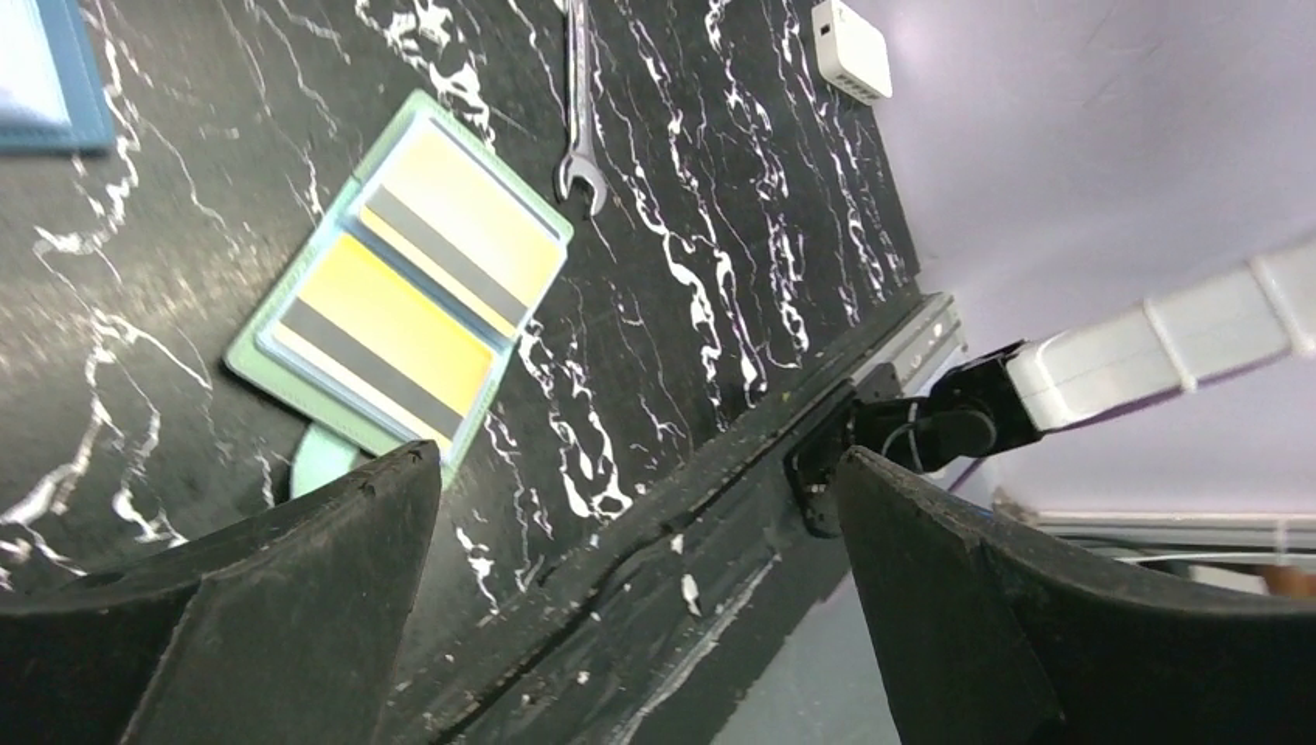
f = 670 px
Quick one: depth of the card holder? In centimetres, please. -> roughly 24.4 cm
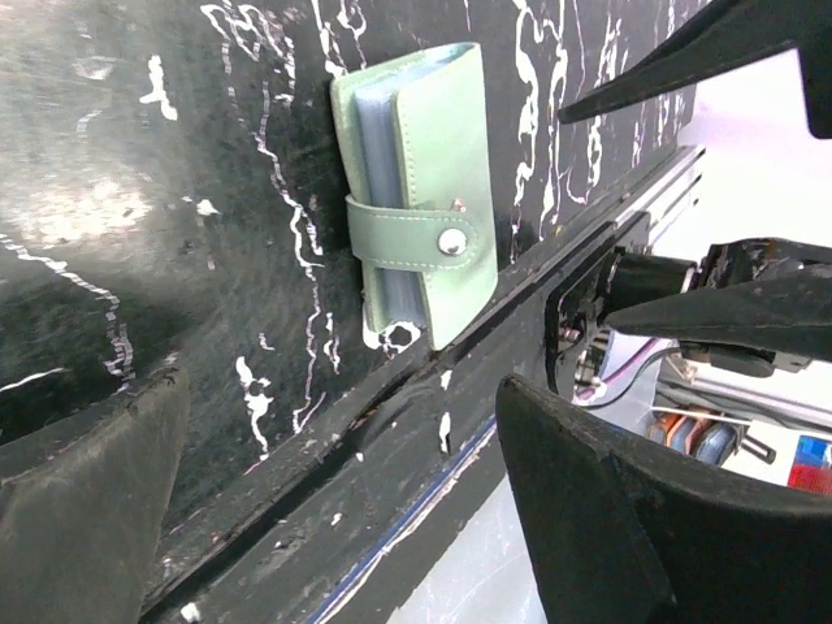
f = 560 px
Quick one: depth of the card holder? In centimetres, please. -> roughly 20.3 cm
